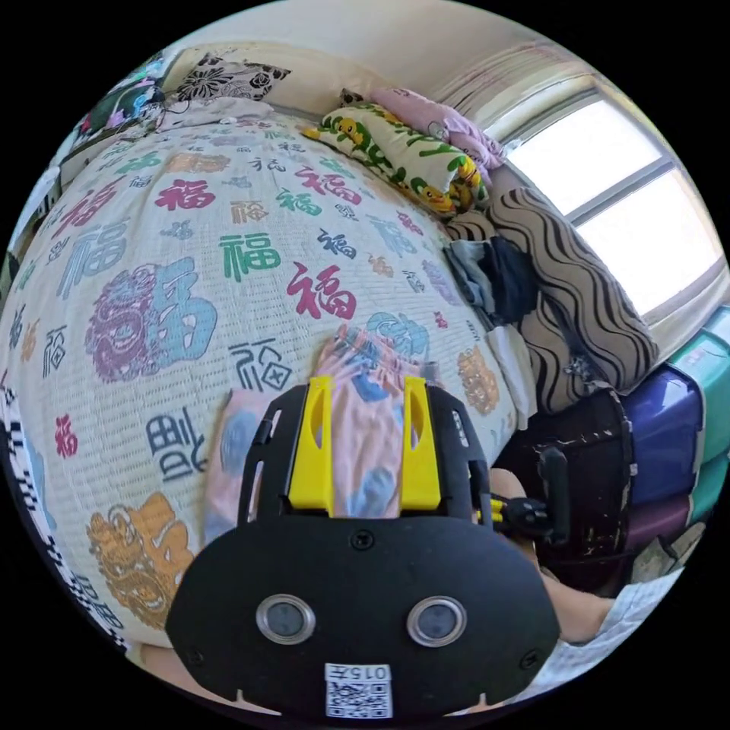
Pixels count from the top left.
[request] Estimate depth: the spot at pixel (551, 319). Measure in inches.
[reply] It's about 30 inches away.
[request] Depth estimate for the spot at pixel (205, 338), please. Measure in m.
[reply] It's 0.23 meters away.
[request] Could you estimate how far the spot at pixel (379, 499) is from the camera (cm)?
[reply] The depth is 23 centimeters.
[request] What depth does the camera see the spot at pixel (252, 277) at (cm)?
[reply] Roughly 29 centimeters.
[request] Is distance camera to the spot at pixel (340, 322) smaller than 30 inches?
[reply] yes
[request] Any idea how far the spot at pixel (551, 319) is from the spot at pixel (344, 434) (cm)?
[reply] Roughly 109 centimeters in a straight line.
